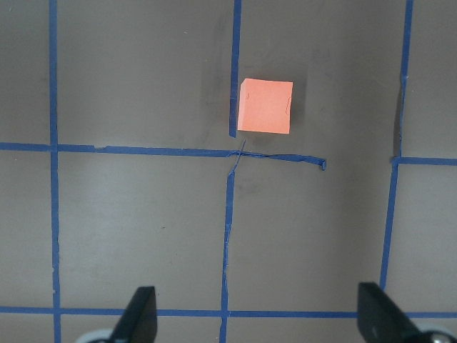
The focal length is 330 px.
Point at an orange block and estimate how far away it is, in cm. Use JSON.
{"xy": [264, 112], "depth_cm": 40.4}
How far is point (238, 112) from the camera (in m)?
0.459
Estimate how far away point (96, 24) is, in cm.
43.6
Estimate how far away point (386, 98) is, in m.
0.465
